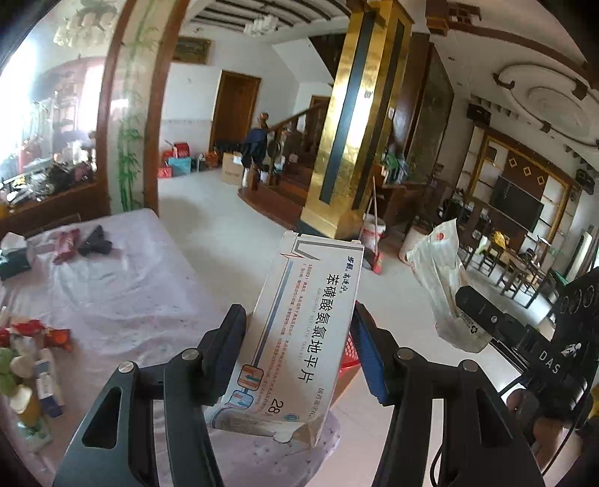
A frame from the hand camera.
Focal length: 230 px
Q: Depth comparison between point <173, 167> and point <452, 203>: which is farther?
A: Point <173, 167> lies farther out.
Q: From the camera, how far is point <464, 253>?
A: Its depth is about 9.7 ft.
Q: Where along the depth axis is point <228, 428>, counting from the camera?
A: About 0.2 ft from the camera.
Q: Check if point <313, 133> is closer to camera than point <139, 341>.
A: no
